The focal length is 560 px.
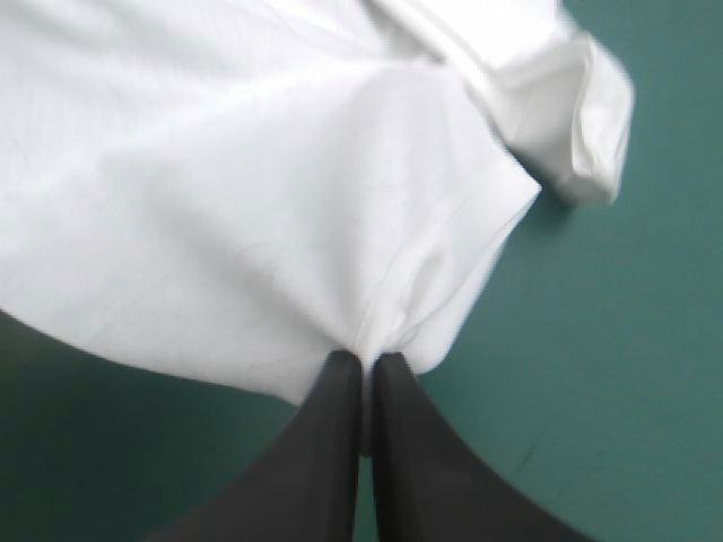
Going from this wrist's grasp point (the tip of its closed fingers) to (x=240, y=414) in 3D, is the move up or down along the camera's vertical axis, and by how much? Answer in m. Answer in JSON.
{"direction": "down", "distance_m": 0.056}

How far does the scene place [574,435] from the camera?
28.5 cm

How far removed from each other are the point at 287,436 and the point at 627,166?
0.871 ft

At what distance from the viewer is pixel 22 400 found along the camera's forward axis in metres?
0.296

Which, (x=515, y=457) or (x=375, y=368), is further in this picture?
(x=515, y=457)

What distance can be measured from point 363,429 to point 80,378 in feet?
0.790

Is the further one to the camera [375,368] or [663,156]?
[663,156]

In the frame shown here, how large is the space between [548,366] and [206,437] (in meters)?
0.180

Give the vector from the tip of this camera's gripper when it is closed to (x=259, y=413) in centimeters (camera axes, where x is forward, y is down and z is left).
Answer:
(16.6, 5.5, 5.4)

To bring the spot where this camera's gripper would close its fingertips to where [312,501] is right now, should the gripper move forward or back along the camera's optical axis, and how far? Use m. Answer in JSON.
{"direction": "back", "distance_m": 0.056}

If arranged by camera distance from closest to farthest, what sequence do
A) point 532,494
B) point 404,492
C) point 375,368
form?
point 404,492, point 375,368, point 532,494

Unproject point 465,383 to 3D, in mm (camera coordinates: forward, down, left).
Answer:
(289, 72, -54)

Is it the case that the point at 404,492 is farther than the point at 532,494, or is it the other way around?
the point at 532,494

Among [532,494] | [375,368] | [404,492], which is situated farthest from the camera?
[532,494]

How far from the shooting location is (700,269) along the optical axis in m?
0.286

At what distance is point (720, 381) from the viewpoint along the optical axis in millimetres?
283

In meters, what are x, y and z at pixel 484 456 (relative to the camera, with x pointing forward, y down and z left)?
(0.285, 0.108, -0.062)

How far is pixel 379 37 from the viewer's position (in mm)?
286

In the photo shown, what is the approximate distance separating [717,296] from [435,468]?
0.887 ft

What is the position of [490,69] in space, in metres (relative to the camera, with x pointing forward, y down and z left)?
(0.289, -0.090, -0.067)

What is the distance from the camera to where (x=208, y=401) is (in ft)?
0.954

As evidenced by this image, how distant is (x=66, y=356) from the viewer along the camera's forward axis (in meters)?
0.294

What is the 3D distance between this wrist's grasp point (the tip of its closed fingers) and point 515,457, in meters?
0.196

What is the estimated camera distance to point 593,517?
0.281 m

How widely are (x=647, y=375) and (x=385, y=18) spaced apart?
22.5cm

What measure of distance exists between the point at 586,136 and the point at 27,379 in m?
0.309

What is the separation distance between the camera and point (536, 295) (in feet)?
0.954
